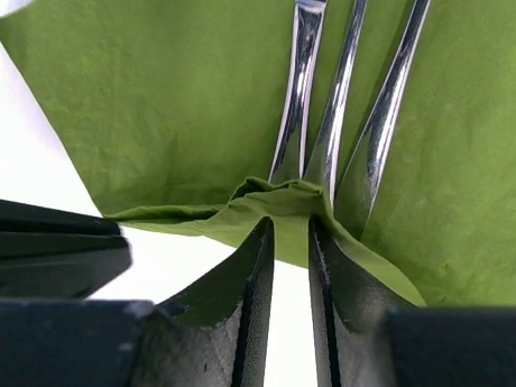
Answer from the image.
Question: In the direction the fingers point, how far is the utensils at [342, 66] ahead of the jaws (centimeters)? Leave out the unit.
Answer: 5

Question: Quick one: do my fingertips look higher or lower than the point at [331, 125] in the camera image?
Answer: lower

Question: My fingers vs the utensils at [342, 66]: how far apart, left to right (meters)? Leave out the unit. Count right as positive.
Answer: 0.02

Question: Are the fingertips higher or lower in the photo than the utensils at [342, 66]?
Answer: lower

